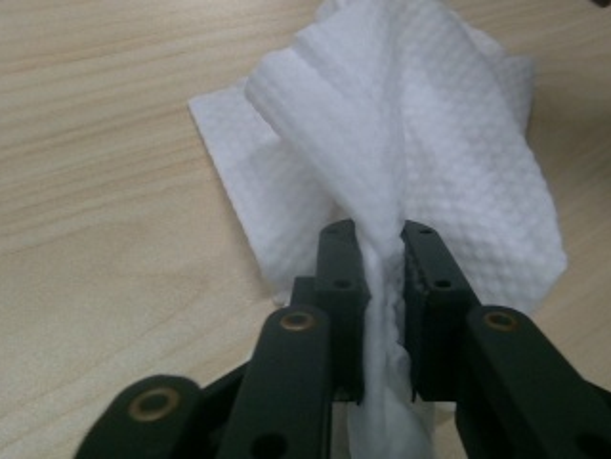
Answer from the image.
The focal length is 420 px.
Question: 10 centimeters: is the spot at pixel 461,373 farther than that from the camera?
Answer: No.

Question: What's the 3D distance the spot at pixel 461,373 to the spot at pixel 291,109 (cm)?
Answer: Roughly 6.6 centimeters.

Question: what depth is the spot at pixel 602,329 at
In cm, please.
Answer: Roughly 11.7 centimeters.

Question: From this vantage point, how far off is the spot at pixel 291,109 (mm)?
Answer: Roughly 97 millimeters.

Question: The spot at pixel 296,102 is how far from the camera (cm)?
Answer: Roughly 9.7 centimeters.

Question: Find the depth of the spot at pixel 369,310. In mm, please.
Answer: Roughly 82 millimeters.

